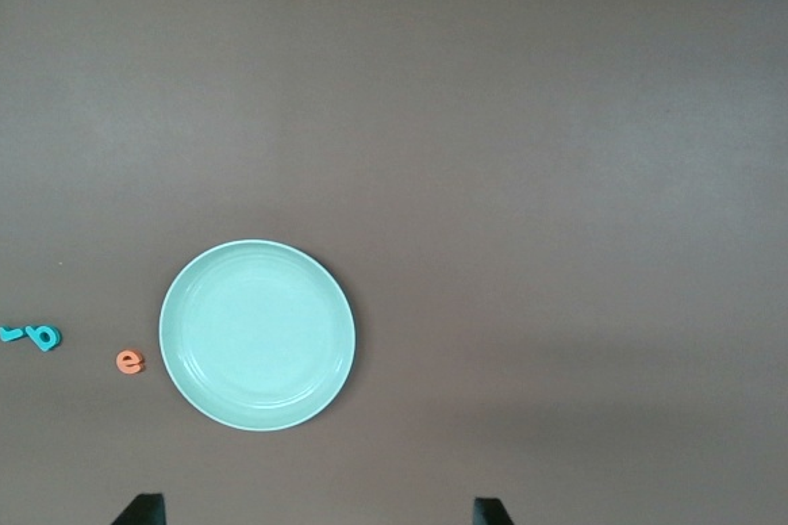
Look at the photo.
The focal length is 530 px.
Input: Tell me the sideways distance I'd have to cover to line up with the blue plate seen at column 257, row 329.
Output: Left by 9.1cm
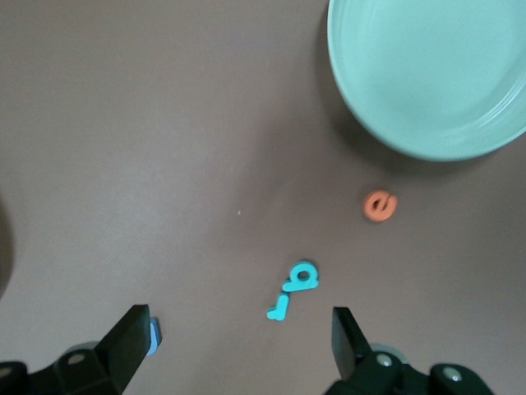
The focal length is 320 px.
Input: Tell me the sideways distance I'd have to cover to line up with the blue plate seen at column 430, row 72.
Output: Right by 14.8cm
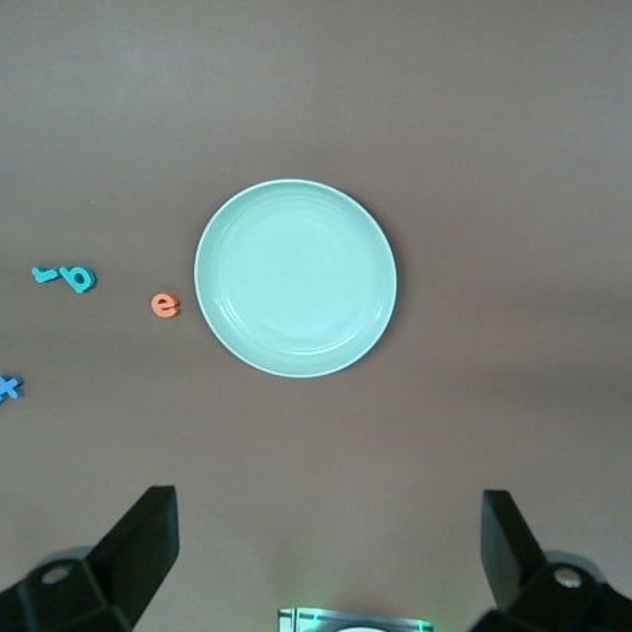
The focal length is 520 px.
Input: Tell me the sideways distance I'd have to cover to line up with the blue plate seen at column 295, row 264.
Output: Left by 5.9cm
